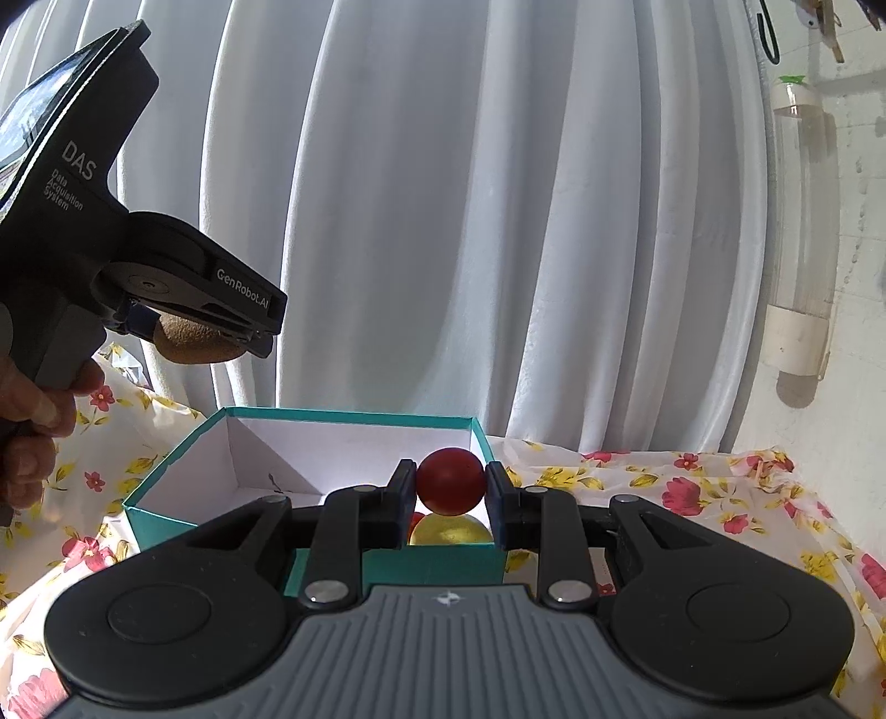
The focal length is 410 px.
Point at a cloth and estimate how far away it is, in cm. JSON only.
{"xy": [752, 498], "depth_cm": 43.7}
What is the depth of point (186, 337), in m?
0.195
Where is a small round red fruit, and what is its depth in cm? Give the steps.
Location: (450, 480)
Endpoints: (451, 447), (451, 515)
Apparent size = 515 − 447 = 68 px
Real size ≈ 2.3 cm
Depth = focal length × real size ÷ apparent size = 410 × 2.3 ÷ 68 = 13.9 cm
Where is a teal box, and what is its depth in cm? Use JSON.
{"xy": [247, 453], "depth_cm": 43.2}
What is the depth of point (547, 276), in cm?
52.6
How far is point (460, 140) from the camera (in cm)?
47.6
